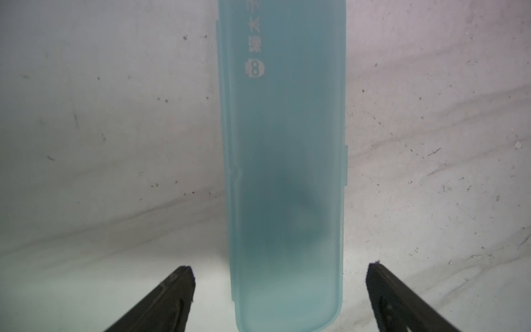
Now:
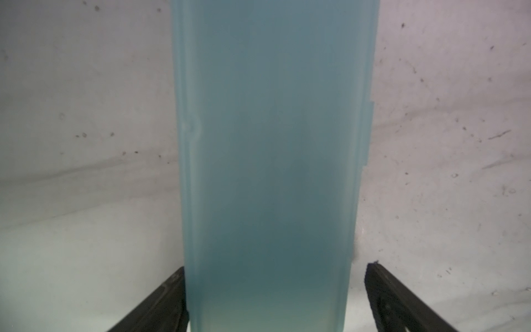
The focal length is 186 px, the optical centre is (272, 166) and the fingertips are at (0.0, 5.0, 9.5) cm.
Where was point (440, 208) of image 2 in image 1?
[403, 206]
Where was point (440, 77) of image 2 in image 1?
[390, 119]
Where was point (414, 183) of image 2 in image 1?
[384, 190]
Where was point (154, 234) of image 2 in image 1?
[207, 249]
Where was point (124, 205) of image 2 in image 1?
[185, 231]
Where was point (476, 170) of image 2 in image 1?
[423, 177]
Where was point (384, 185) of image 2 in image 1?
[364, 194]
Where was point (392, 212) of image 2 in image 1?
[371, 213]
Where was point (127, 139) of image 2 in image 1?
[186, 184]
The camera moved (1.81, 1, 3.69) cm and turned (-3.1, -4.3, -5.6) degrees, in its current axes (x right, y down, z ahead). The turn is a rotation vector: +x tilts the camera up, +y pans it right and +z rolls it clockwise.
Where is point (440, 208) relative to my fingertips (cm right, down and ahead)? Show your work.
In image 1: (403, 206)
Lens distortion: small
With the camera's turn undone = (403, 206) rotated by (3.1, 4.3, 5.6) degrees = (419, 211)
Parallax in x = 419 - 440 = -21 px
Pixels from centre = 419 - 272 = 147 px
Depth = (focal length · move right - pixels from centre · move ahead) / parallax = (186 · 1.81 - 147 · 3.69) / (-21) = (336.66 - 542.43) / (-21) = -205.77 / (-21) = 9.8 cm
Right of the camera = (x - centre x) · depth / focal length = (440 - 272) · 9.8 / 186 = 8.9 cm
Down from the camera = (y - centre y) · depth / focal length = (208 - 166) · 9.8 / 186 = 2.2 cm
Offset = (right, down, depth) - fingertips = (8.9, 2.2, 9.8) - (0.0, 5.0, 9.5) = (8.9, -2.8, 0.3) cm
Between the fingers? no
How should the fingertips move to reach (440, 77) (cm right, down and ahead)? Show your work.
In image 1: (390, 119)
Lens distortion: small
With the camera's turn undone = (390, 119) rotated by (3.1, 4.3, 5.6) degrees = (417, 119)
Parallax in y = 119 - 77 = 42 px
Pixels from centre = 119 - 166 = -47 px
Depth = (focal length · move down - pixels from centre · move ahead) / parallax = (186 · 1 - (-47) · 3.69) / 42 = (186 - (-173.43)) / 42 = 359.43 / 42 = 8.6 cm
Right of the camera ≈ 7.7 cm
Down from the camera ≈ -3.8 cm
Offset = (right, down, depth) - fingertips = (7.7, -3.8, 8.6) - (0.0, 5.0, 9.5) = (7.7, -8.8, -0.9) cm
Between the fingers? no
